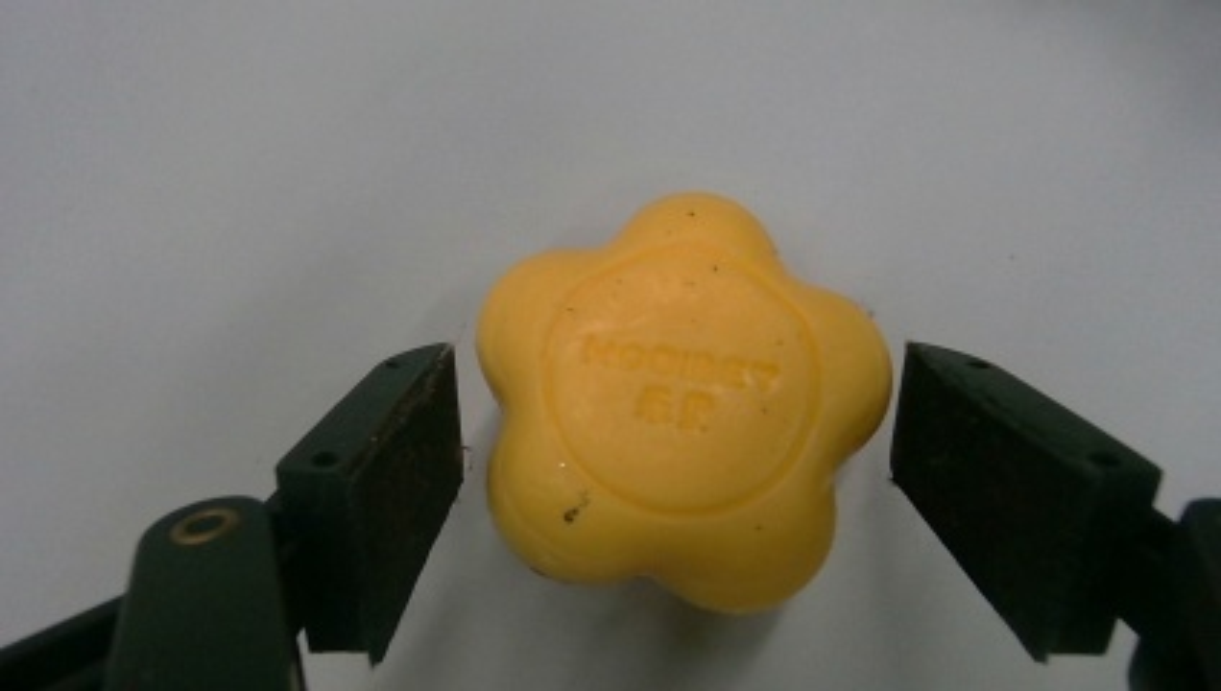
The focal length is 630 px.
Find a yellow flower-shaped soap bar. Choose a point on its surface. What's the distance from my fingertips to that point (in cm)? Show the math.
Where the fingertips would meet: pixel (664, 387), depth ≈ 11.4 cm
Yellow flower-shaped soap bar: pixel (689, 372), depth ≈ 8.8 cm
Forward = object depth - fingertip depth = 8.8 - 11.4 = -2.6 cm
Right of the fingertips ≈ 0.1 cm
Down from the fingertips ≈ -0.4 cm
Total distance = √(forward² + right² + down²) = √((-2.6)² + 0.1² + (-0.4)²) = 2.6 cm
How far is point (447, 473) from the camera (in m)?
0.088
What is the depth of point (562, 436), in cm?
8.6
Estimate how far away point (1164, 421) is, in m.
0.118
